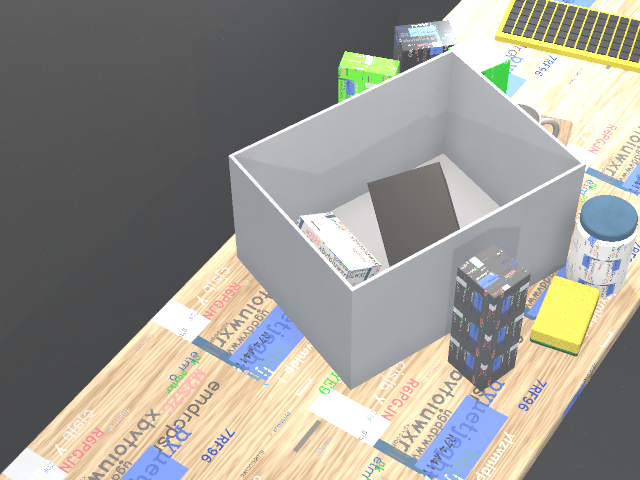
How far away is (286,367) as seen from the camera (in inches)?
73.98

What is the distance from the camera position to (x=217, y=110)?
7.786 ft

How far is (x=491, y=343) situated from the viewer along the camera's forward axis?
177.0 centimetres

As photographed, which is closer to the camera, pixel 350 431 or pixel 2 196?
pixel 350 431

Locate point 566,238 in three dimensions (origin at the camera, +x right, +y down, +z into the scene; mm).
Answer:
(363, -2, 1941)

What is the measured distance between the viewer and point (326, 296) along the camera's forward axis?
5.805 ft

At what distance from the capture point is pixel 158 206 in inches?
92.25

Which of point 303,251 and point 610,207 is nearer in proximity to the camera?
point 303,251

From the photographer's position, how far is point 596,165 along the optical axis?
2140 mm

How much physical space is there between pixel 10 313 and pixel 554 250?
85.8 centimetres

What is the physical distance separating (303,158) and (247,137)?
0.58 m

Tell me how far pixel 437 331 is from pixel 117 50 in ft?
2.15

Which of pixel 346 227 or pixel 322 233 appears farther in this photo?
pixel 346 227

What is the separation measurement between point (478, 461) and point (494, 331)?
0.18 metres

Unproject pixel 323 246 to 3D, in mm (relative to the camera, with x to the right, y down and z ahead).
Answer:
(5, 9, 1903)

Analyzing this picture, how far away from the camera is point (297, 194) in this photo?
1.99 metres

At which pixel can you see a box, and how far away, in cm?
(413, 210), 189.9 cm

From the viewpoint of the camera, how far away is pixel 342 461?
1775 mm
